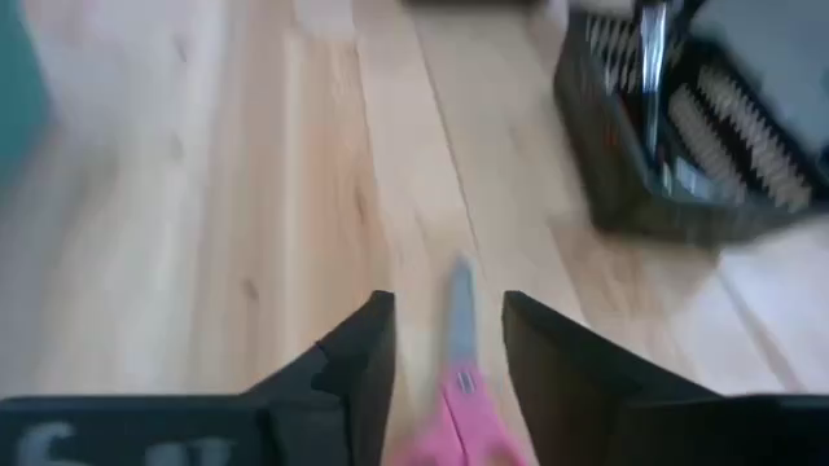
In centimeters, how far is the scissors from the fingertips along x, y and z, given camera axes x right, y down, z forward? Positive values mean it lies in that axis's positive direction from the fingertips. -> 0.7, 5.4, 4.1
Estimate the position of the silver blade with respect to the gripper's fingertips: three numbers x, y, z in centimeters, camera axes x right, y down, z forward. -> 0.9, 1.4, 7.6
